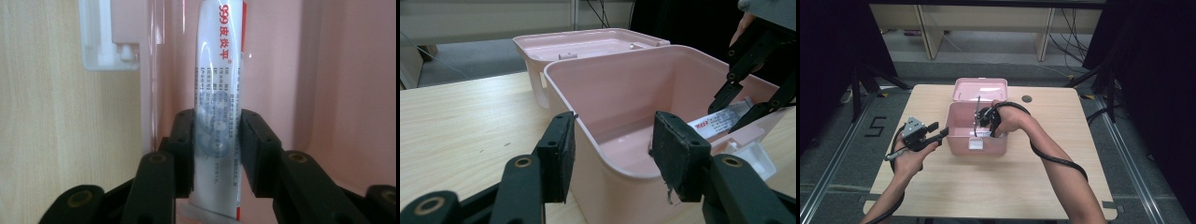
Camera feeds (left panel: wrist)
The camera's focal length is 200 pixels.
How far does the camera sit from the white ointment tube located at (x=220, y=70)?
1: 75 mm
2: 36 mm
1
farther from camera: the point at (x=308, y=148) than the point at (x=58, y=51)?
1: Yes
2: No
1
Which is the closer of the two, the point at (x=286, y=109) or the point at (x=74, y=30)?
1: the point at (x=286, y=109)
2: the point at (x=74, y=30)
2
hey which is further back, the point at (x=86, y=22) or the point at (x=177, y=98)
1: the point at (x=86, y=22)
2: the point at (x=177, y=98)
2
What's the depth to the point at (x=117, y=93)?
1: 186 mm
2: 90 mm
1
